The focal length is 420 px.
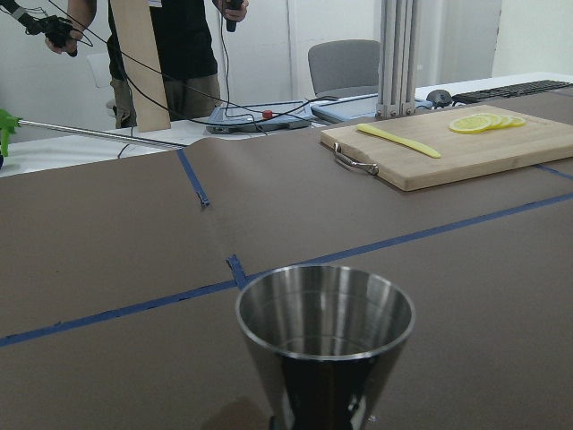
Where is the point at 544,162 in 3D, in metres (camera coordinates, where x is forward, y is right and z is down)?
(0.525, 0.326, -0.069)

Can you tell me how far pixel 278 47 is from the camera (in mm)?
2551

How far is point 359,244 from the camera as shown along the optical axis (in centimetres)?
37.6

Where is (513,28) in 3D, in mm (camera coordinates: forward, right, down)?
(2228, 1218, -1017)

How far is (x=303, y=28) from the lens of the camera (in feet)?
8.35

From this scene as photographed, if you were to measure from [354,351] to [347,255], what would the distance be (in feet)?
0.51

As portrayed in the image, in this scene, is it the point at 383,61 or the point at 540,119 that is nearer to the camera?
the point at 540,119

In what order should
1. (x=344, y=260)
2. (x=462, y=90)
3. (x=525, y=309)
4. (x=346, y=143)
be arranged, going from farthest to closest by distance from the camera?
(x=462, y=90) → (x=346, y=143) → (x=344, y=260) → (x=525, y=309)

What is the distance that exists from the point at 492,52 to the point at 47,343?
263.5 centimetres

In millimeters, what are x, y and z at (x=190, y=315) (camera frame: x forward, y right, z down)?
(301, -70, 71)

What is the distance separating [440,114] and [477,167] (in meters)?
0.25

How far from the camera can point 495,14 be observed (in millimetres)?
2264

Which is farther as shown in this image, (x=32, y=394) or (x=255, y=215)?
(x=255, y=215)

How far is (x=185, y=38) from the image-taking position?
58.38 inches

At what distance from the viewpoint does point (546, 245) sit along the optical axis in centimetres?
35.7

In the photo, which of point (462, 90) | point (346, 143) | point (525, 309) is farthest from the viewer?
point (462, 90)

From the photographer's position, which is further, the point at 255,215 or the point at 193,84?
the point at 193,84

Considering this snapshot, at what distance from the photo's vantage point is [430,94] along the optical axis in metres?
1.33

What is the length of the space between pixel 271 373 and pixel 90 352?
0.538 ft

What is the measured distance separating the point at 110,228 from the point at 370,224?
26.7cm

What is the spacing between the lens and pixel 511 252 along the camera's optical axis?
13.78 inches

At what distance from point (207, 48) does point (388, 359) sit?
1573 mm

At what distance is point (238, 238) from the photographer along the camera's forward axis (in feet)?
1.31
